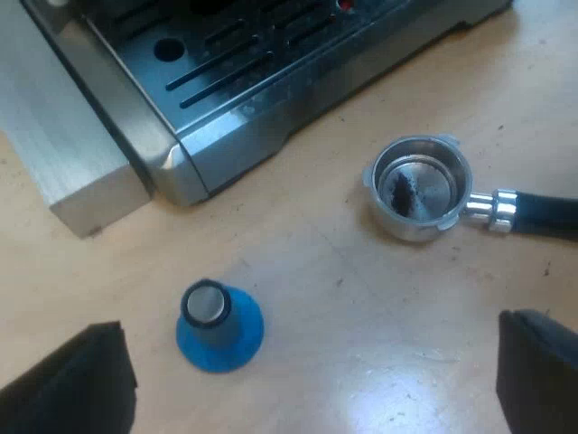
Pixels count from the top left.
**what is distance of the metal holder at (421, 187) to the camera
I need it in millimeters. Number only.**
340

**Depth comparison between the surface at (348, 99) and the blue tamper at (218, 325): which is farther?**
surface at (348, 99)

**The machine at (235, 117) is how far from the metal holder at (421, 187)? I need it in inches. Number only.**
4.8

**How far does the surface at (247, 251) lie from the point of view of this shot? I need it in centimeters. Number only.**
34.6

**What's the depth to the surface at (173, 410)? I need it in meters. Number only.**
0.310

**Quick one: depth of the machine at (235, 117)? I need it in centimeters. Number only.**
32.0

